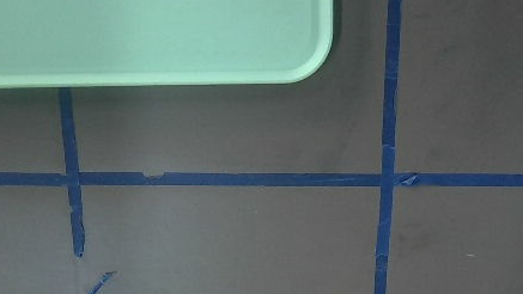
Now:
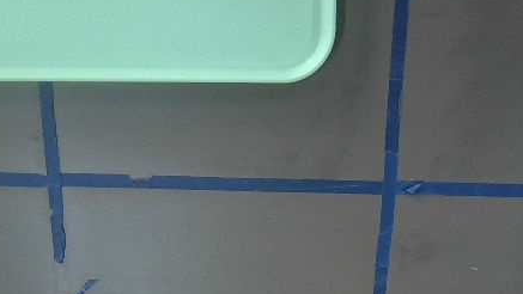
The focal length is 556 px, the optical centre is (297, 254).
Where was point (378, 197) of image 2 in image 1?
[377, 189]
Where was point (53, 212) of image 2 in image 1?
[72, 209]
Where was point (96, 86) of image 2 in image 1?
[111, 90]
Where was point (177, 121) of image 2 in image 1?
[187, 121]
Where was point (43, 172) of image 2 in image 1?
[63, 172]
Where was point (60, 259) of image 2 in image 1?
[79, 253]
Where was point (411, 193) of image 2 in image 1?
[407, 184]
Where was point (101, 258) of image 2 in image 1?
[117, 252]
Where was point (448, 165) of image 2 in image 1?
[442, 157]
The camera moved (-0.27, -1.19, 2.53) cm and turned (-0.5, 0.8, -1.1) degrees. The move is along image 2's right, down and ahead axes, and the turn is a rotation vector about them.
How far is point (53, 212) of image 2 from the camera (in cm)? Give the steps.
In image 1: (72, 209)
Lens distortion: small
Without the rotation = (72, 209) rotated by (0.5, -0.8, 1.1) degrees = (64, 199)
Shift in y = 199 - 212 = -13 px
Pixels from centre = 199 - 254 = -55 px
Depth = (focal length × move down - pixels from centre × move ahead) / shift = (556 × (-1.19) - (-55) × 2.53) / (-13) = (-661.64 - (-139.15)) / (-13) = -522.49 / (-13) = 40.2 cm
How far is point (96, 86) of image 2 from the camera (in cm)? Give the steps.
In image 1: (111, 90)
Lens distortion: small
Without the rotation = (111, 90) rotated by (0.5, -0.8, 1.1) degrees = (105, 80)
Shift in x = 105 - 96 = 9 px, too small to triangulate
Depth ≈ 38.1 cm
